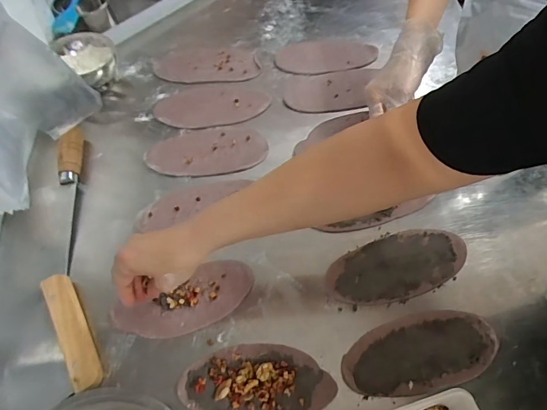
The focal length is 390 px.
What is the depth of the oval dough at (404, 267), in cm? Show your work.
Opposite edges: (332, 294), (463, 241)
Real span ≈ 18.9 cm
Span in pixels = √((463 - 332)² + (294 - 241)²) = 141 px
Depth = focal length · real span / span in pixels = 390 · 18.9 / 141 = 52.3 cm
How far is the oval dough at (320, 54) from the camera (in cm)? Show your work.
Opposite edges: (274, 63), (378, 49)
Real span ≈ 19.7 cm
Span in pixels = √((378 - 274)² + (63 - 49)²) = 105 px
Depth = focal length · real span / span in pixels = 390 · 19.7 / 105 = 73.2 cm
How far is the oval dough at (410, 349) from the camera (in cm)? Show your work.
Opposite edges: (342, 379), (494, 330)
Real span ≈ 18.9 cm
Span in pixels = √((494 - 342)² + (379 - 330)²) = 160 px
Depth = focal length · real span / span in pixels = 390 · 18.9 / 160 = 46.1 cm
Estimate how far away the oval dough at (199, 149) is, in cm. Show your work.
Opposite edges: (144, 160), (268, 146)
Real span ≈ 19.4 cm
Span in pixels = √((268 - 144)² + (160 - 146)²) = 125 px
Depth = focal length · real span / span in pixels = 390 · 19.4 / 125 = 60.5 cm
